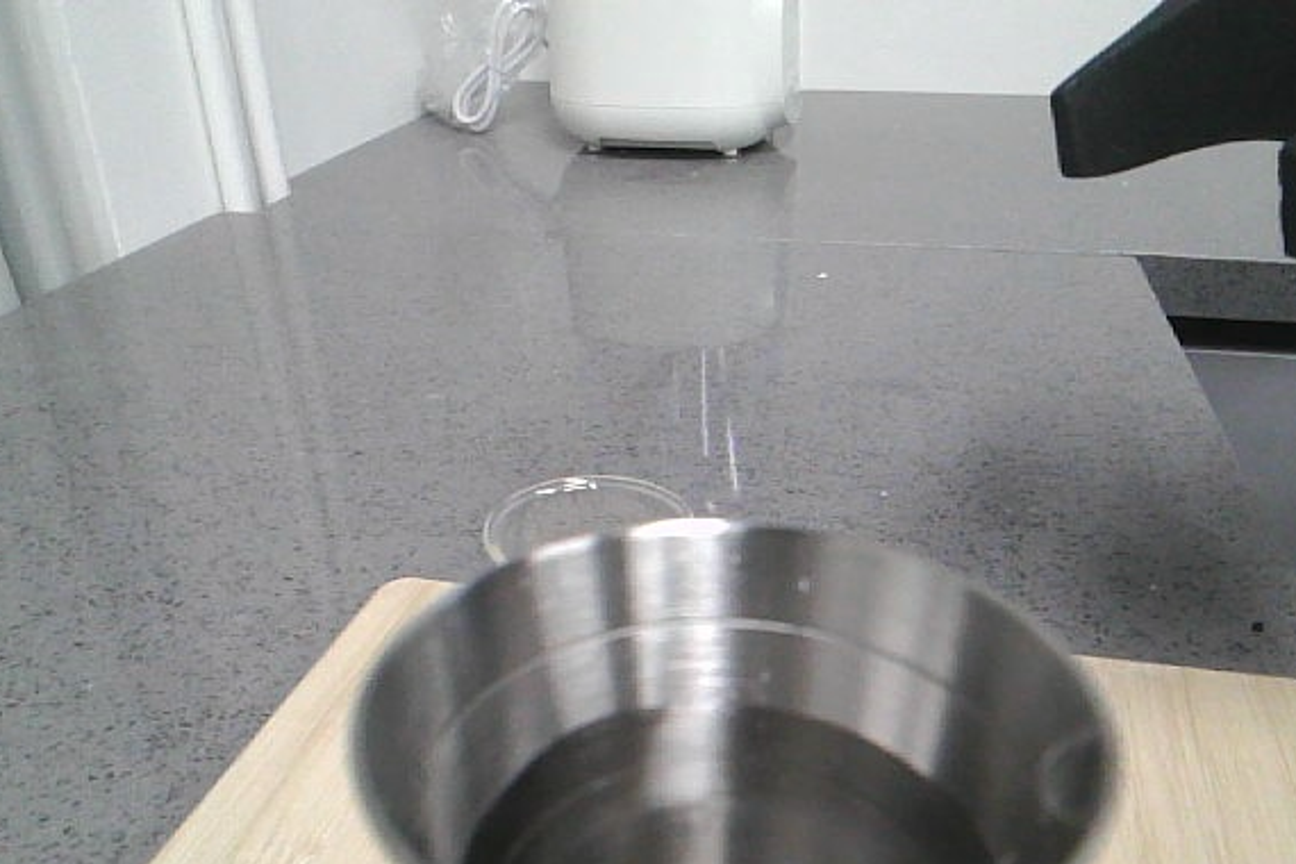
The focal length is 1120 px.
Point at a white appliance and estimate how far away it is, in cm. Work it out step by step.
Pixel: (649, 73)
Edge pixels: (551, 77), (796, 77)
Apparent span = 796 - 551 = 245 px
Actual span ≈ 20.8 cm
Depth = focal length * actual span / apparent span = 1120 * 20.8 / 245 = 95.1 cm
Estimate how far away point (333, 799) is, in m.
0.271
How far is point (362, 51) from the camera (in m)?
0.976
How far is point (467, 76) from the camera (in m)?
1.042
